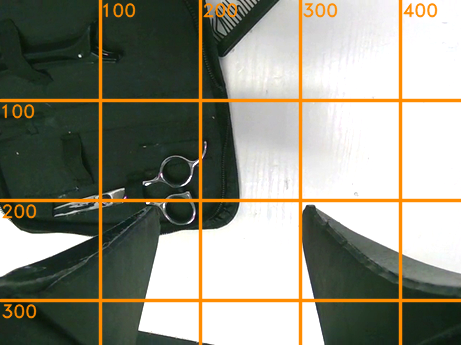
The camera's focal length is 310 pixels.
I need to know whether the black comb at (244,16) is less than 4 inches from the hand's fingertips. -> No.
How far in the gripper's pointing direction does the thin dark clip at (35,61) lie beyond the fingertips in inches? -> 4.2 inches.
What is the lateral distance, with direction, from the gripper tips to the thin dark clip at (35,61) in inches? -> Left 5.0 inches.
